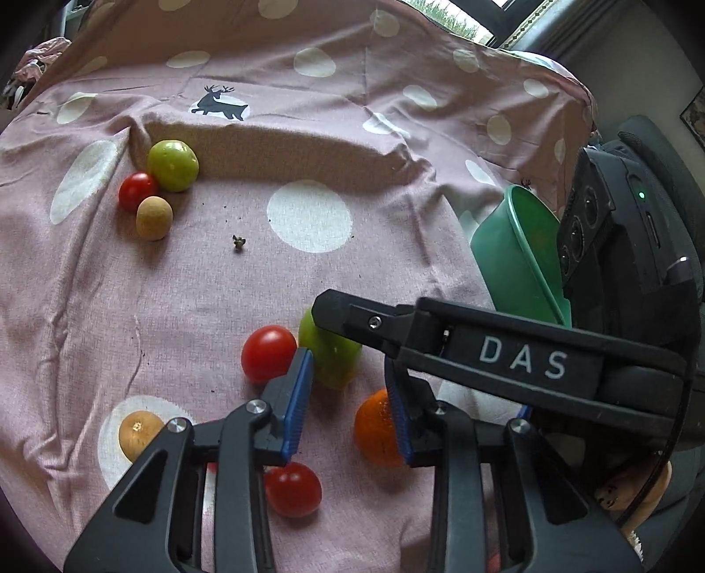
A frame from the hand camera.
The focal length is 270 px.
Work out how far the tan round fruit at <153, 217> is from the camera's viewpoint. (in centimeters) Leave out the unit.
12.2
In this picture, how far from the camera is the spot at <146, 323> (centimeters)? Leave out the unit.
11.3
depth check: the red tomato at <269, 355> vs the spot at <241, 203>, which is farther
spot at <241, 203>
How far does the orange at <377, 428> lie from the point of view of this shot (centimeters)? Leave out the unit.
11.2
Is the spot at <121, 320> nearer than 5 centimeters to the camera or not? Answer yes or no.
no
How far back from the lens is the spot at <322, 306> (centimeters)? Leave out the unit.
12.1
